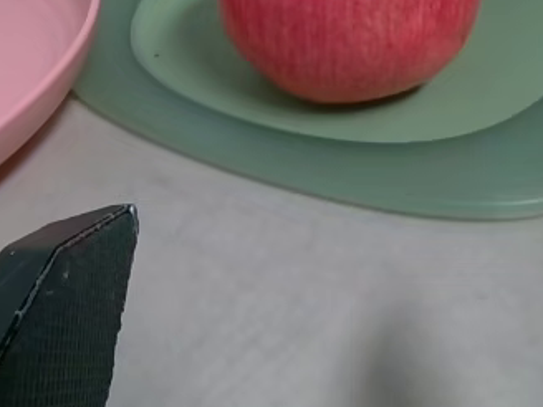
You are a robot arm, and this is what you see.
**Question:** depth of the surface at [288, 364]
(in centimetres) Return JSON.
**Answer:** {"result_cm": 14.9}

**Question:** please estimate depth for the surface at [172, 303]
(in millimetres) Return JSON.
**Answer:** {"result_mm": 161}

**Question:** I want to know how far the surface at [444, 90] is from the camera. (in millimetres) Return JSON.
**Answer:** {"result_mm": 201}

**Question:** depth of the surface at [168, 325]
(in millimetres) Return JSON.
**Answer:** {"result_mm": 157}

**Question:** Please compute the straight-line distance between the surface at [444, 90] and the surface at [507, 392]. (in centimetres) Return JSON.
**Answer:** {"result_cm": 9.7}

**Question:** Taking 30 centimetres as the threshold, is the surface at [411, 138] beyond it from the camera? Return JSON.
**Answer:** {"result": false}

